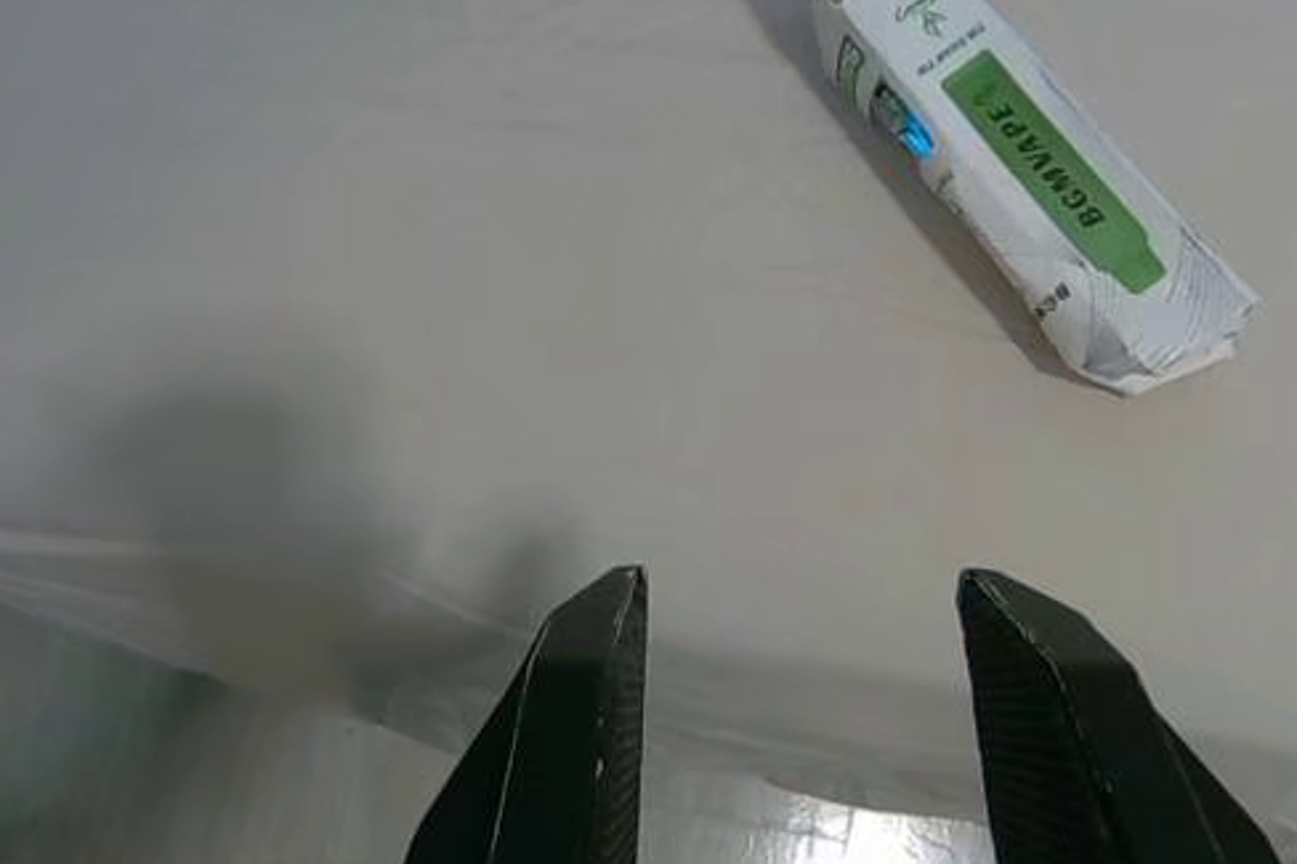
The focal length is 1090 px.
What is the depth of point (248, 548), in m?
0.298
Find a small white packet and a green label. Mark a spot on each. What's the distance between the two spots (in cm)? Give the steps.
Small white packet: at (1133, 299), depth ≈ 26.3 cm
Green label: at (1016, 128), depth ≈ 27.4 cm
Gap across the image ≈ 5.1 cm
Depth gap = 27.4 - 26.3 = 1.1 cm
Total distance = √(gap across the image² + depth gap²) = √(5.1² + 1.1²) = 5.2 cm
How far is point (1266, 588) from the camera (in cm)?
27.3
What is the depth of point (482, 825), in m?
0.075
